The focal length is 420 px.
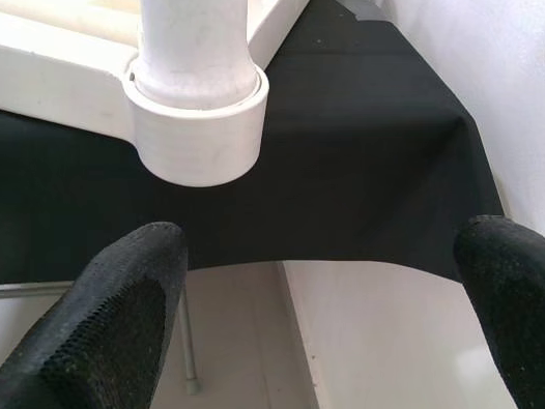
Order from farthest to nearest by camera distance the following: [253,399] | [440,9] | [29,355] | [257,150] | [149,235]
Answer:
[253,399], [440,9], [257,150], [149,235], [29,355]

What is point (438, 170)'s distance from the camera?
0.946 feet

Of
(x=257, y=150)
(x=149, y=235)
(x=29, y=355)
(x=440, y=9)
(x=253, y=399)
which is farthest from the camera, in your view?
(x=253, y=399)

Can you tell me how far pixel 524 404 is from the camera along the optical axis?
0.240 feet

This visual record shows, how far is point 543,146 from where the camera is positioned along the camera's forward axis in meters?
0.260

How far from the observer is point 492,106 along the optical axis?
300mm

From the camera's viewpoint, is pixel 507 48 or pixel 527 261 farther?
pixel 507 48

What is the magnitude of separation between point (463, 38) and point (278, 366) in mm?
739

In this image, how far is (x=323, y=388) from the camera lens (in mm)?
833

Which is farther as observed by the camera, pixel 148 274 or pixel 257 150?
pixel 257 150

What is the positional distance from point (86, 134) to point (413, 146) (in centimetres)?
20.2

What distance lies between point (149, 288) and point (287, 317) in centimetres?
91.6

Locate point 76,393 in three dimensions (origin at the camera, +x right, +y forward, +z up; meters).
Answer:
(-0.026, 0.058, -0.026)

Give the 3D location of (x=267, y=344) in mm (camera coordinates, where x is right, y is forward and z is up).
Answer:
(-8, 910, -300)

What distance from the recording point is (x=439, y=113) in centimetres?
27.6

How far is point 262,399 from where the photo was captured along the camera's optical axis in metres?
0.840

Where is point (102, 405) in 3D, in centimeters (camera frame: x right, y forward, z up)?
(-2.5, 6.3, -2.9)

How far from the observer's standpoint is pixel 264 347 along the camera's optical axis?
0.906m

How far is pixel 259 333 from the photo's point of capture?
925 millimetres

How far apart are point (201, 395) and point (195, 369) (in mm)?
52

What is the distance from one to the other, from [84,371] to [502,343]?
73 mm

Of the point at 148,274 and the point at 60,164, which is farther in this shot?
the point at 60,164
